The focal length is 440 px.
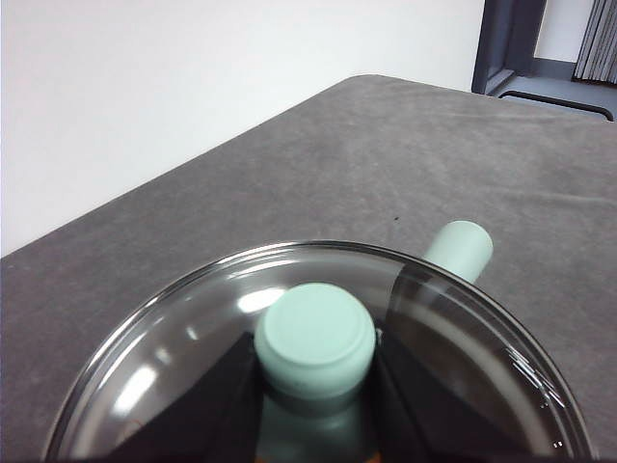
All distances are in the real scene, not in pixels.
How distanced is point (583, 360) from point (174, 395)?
0.293 m

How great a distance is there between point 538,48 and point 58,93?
3.146 m

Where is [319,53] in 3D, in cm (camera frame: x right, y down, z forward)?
(0.6, -29.0, 71.2)

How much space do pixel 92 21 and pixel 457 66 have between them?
98.9 centimetres

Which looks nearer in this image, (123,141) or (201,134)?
(123,141)

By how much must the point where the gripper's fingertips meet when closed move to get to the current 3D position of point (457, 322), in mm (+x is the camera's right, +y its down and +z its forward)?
(55, 6, 50)

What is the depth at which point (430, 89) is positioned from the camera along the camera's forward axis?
737mm

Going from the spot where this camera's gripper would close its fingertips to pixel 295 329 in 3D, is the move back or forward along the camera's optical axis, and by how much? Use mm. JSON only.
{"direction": "back", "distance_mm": 18}

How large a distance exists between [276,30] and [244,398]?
620 millimetres

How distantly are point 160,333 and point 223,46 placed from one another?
47.9 cm

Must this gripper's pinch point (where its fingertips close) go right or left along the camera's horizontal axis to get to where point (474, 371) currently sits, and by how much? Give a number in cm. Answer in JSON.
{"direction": "right", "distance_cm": 5.8}

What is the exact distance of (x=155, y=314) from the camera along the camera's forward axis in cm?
17.2

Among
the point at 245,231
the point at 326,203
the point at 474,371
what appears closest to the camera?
the point at 474,371

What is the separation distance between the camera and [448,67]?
3.724ft

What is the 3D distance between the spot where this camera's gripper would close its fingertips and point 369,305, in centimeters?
7.4

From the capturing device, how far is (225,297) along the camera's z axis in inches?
7.33

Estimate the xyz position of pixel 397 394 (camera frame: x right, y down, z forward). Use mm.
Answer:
(15, 31, 83)

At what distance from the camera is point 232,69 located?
1.916 ft

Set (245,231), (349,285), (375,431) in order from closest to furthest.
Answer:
(375,431)
(349,285)
(245,231)

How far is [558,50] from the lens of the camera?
2.794 metres

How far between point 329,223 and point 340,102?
1.061 ft

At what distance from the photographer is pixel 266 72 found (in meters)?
0.635

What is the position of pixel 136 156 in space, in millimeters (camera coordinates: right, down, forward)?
(-211, -89, 517)

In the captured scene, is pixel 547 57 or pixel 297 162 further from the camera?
pixel 547 57

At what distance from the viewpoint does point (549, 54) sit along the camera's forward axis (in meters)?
2.837

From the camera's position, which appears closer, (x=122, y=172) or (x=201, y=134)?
(x=122, y=172)

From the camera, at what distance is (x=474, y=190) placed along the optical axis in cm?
49.6
